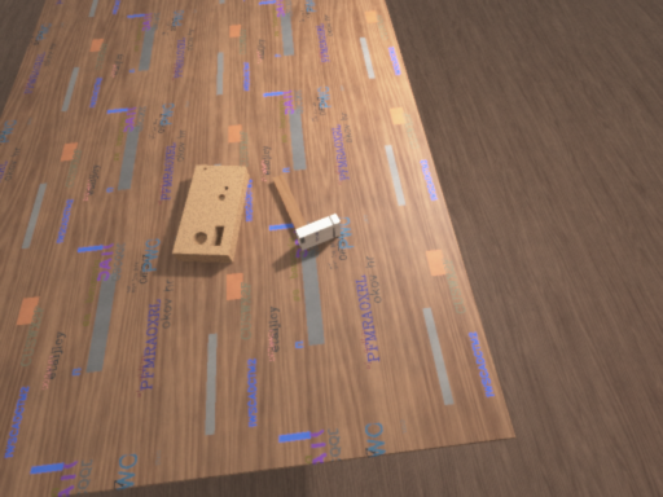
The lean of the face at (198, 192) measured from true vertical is 90°.
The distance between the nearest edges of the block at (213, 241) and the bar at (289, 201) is 5 cm.
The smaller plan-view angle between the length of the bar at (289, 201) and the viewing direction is 20°.
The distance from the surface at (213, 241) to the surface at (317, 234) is 19 cm.
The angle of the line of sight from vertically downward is 27°.
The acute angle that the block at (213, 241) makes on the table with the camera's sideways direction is 87°.
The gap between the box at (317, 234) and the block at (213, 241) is 11 cm.
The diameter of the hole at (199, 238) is 3 cm.
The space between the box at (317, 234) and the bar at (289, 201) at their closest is 1 cm.
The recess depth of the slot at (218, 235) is 3 cm.
